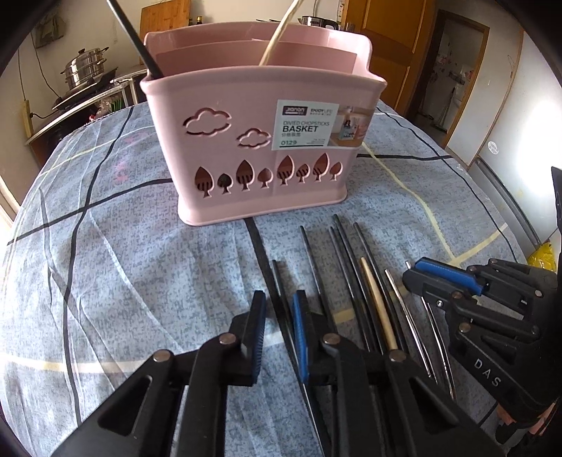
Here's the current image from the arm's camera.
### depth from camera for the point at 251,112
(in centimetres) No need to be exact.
10 cm

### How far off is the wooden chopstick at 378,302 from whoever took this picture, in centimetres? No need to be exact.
13 cm

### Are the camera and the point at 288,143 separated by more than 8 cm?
Yes

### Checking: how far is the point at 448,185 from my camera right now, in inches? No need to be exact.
9 in

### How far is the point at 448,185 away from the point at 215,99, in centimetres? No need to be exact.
30 cm

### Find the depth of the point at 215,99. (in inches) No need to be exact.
3 in

